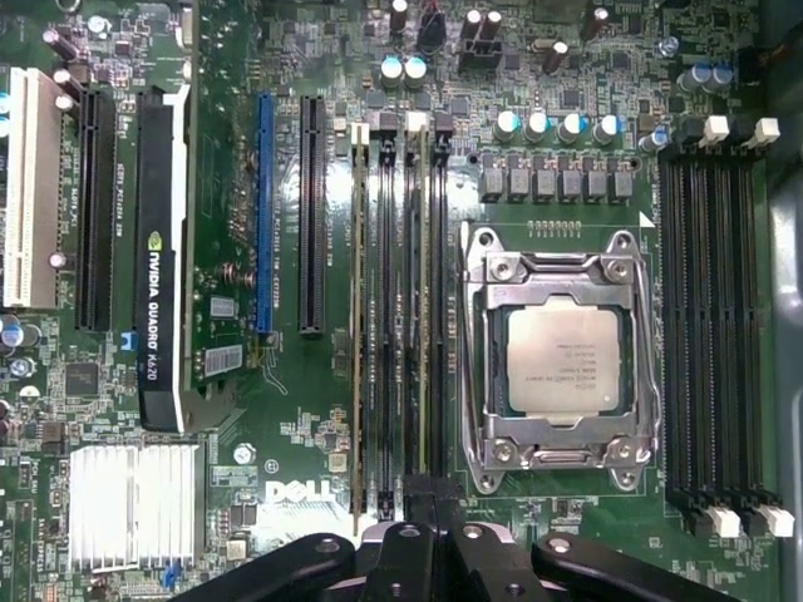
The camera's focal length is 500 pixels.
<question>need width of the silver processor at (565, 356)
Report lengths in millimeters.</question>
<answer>45 mm.</answer>
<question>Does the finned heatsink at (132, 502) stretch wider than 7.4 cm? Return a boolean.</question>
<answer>False</answer>
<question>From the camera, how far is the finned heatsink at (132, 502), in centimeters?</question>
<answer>17.5 cm.</answer>
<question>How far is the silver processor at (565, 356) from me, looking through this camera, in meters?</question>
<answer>0.188 m.</answer>
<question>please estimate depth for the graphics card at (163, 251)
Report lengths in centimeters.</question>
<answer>12.2 cm.</answer>
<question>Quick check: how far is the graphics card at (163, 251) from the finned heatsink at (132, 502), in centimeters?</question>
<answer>10.6 cm.</answer>
